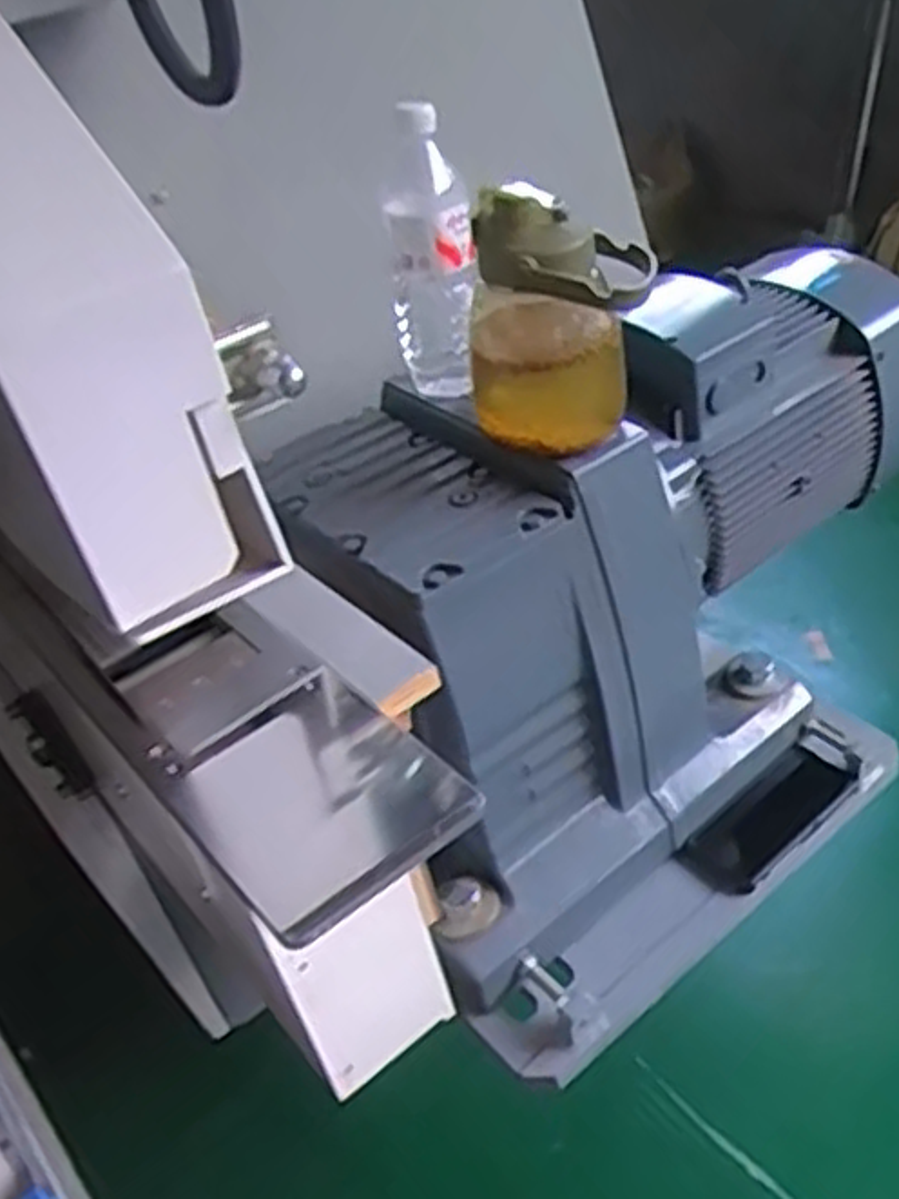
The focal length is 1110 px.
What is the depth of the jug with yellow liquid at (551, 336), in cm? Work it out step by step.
Opposite edges: (551, 193), (551, 455)
Real span ≈ 19.6 cm
Span in the image = 455 - 193 = 262 px
Distance = focal length × real span / span in the image = 1110 × 19.6 / 262 = 83.0 cm
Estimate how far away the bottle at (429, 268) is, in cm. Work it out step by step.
Opposite edges: (414, 101), (446, 398)
Real span ≈ 24.5 cm
Span in the image = √((446 - 414)² + (398 - 101)²) = 299 px
Distance = focal length × real span / span in the image = 1110 × 24.5 / 299 = 91.0 cm
